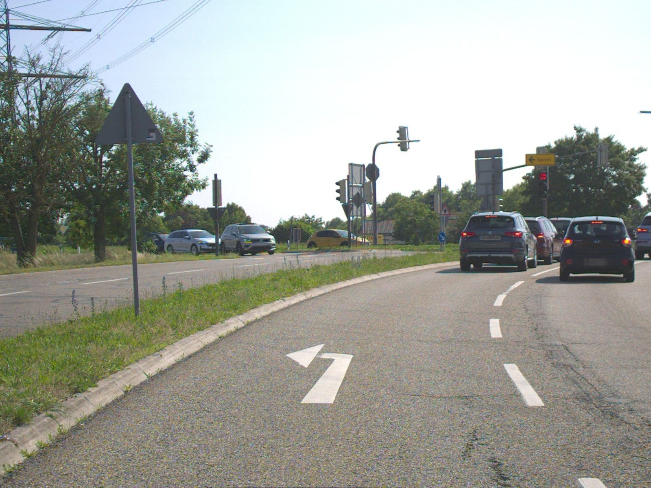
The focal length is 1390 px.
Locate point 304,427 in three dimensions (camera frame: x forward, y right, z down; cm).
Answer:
(971, -15, 127)

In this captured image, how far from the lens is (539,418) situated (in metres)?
10.3

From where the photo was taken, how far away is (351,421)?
33.0ft

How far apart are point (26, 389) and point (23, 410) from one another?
1.23m

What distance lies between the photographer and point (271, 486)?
7.71m

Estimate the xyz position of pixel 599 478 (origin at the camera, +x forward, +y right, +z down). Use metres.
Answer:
(7.98, 1.56, 1.33)

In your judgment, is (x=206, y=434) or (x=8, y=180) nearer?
(x=206, y=434)

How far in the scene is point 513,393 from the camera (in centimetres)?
1163

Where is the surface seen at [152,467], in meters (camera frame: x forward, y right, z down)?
(8.25, -1.02, 1.31)

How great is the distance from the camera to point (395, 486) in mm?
7654

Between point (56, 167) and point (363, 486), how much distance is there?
1374 inches

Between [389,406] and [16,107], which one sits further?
[16,107]

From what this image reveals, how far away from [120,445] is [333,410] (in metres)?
2.10

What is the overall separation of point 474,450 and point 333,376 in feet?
12.6

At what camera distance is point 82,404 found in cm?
1010

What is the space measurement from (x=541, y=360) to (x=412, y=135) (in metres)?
61.0

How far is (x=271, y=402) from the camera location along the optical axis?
432 inches

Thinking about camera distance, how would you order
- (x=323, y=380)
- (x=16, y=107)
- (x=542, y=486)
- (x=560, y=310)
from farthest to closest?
(x=16, y=107) → (x=560, y=310) → (x=323, y=380) → (x=542, y=486)

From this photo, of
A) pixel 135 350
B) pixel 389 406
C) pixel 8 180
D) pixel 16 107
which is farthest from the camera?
pixel 8 180

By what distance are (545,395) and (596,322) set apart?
769 centimetres

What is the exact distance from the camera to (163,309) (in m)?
18.4

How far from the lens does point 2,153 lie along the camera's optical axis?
41.6 metres

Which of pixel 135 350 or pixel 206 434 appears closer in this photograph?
pixel 206 434
